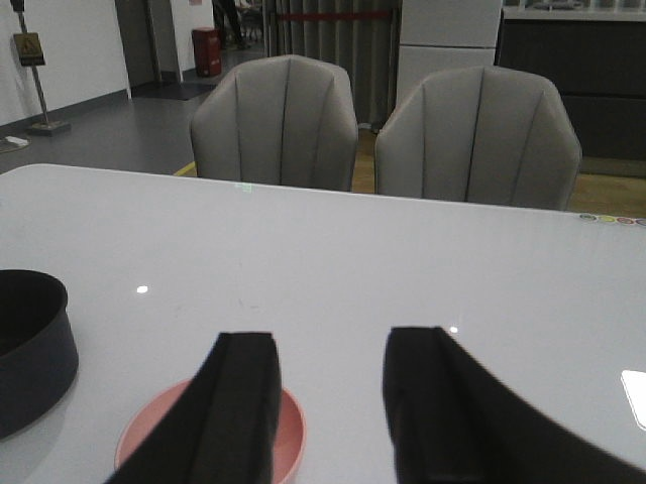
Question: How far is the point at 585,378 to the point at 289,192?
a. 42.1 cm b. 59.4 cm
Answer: b.

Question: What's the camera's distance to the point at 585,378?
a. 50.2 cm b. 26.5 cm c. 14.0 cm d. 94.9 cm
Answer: a.

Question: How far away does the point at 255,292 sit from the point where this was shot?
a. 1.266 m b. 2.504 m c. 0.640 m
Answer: c.

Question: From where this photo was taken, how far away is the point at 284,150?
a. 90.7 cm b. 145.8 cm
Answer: b.

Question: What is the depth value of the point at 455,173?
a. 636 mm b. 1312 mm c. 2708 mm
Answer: b.

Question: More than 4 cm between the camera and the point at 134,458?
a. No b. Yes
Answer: b.

